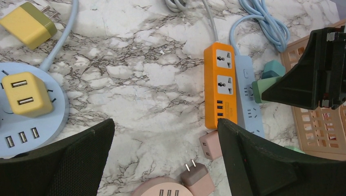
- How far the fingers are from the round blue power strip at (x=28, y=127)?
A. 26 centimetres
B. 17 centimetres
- B
